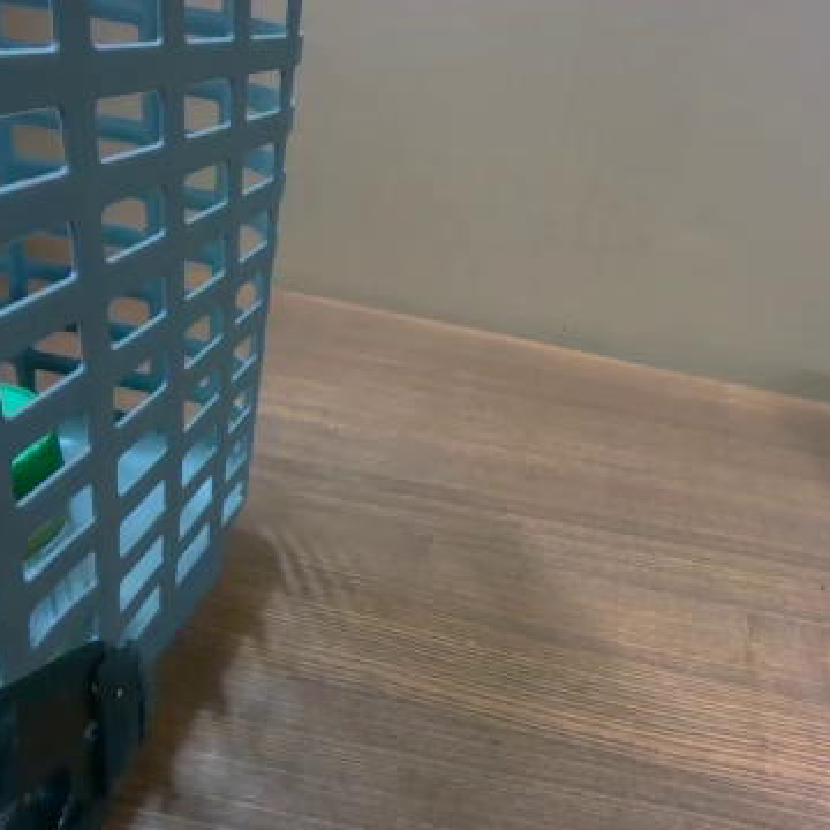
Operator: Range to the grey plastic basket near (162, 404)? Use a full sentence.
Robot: Relative to the camera, the grey plastic basket sits at a depth of 21.2 centimeters.
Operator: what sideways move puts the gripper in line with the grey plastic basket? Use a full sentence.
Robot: To be in line with the grey plastic basket, the fingertips should slide 9.8 centimeters left.
